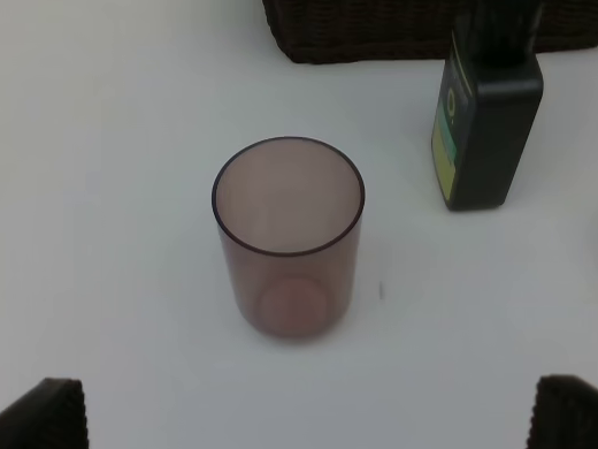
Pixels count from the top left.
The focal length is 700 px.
Is the green bottle at x=487, y=122 lost if only the right half of the frame is kept?
Answer: no
Suppose the green bottle at x=487, y=122 was accidentally set down in the mauve cup at x=288, y=237's spot. To return it, should it go right or left in this view?
Answer: right
